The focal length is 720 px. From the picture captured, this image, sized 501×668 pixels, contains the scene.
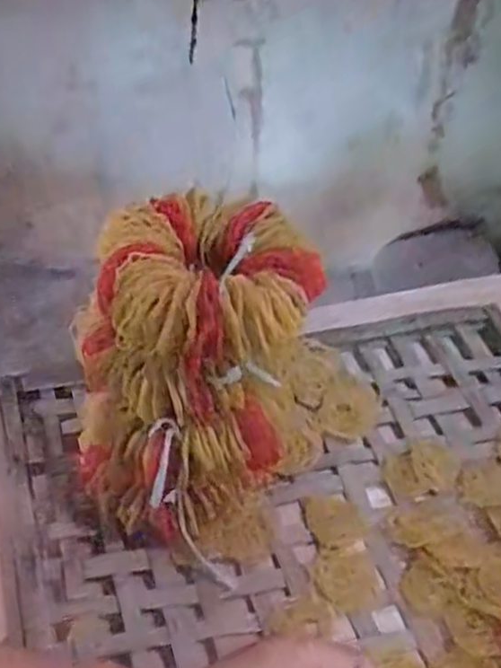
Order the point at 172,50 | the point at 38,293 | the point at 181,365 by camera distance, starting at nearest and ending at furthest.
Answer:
1. the point at 181,365
2. the point at 172,50
3. the point at 38,293

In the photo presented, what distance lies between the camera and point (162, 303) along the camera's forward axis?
20.65 inches

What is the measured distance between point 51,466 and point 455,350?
465mm

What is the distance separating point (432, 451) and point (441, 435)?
24mm

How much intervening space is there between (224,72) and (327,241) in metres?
0.46

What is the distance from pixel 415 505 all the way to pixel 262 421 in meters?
0.20

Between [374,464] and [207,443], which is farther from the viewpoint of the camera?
[374,464]

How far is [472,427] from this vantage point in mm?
771

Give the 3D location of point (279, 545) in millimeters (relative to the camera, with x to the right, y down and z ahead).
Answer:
(27, 200, 668)

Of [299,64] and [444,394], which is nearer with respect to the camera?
[444,394]

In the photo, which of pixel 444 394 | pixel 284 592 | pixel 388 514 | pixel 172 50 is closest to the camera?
pixel 284 592

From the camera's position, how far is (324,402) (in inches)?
30.20

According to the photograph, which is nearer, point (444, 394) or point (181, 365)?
point (181, 365)

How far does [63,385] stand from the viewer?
2.491ft

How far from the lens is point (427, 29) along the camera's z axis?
1.39m

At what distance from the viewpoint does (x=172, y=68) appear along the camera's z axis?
143.9cm

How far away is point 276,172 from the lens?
5.359 feet

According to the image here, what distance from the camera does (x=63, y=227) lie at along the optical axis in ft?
5.79

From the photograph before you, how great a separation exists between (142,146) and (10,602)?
118.3 centimetres

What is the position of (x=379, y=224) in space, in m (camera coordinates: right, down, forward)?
(0.295, -0.252, 1.702)

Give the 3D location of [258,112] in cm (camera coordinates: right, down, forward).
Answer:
(1.4, -46.4, 154.6)

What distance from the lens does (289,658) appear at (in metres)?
0.39

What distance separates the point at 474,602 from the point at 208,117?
1.19 meters
